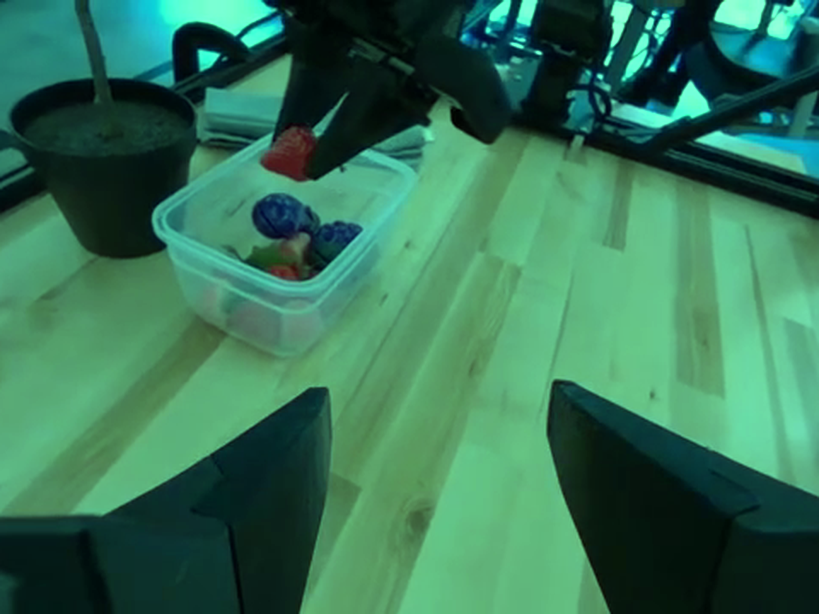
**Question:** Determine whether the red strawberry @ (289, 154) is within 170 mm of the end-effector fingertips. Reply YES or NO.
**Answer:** NO

